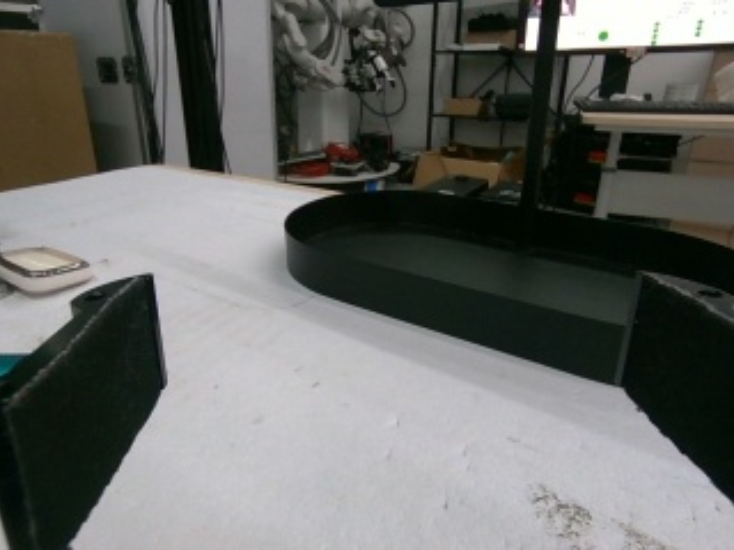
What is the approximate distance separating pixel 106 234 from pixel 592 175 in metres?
2.588

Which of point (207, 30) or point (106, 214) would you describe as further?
point (207, 30)

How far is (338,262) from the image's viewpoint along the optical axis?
0.288 m

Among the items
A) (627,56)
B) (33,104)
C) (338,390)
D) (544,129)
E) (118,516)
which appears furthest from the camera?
(33,104)

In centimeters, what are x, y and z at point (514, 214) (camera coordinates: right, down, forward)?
(10.9, -4.5, 37.8)

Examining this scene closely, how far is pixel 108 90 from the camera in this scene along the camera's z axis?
2.103 meters

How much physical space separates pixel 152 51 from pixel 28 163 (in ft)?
2.491

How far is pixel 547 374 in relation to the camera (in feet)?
0.760

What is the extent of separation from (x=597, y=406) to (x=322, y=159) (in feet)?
9.765

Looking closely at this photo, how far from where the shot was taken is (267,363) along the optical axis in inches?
9.28

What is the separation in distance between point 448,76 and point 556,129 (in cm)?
103.0

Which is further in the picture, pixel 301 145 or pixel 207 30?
pixel 301 145

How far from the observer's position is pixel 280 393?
21.5cm

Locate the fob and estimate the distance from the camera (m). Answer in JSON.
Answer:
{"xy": [37, 266], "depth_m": 0.308}

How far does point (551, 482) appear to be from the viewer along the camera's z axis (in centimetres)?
17.3

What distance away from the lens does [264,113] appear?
261.4 cm

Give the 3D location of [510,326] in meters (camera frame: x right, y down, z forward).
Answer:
(0.067, 0.024, 0.240)

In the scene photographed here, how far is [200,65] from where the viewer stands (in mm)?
1347
